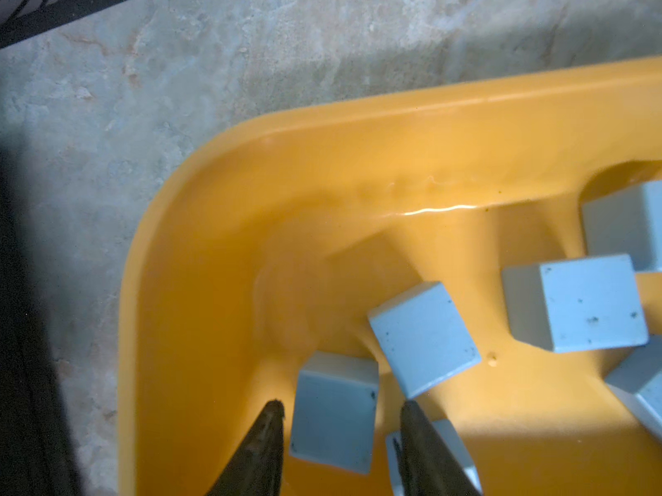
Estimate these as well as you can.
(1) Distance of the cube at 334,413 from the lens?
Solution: 100 millimetres.
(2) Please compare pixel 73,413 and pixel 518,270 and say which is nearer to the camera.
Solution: Pixel 518,270.
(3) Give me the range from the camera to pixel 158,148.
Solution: 159 millimetres.
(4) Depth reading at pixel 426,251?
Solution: 129 millimetres.
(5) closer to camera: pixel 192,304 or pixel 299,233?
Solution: Pixel 192,304.
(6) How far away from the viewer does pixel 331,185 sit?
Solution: 109 millimetres.
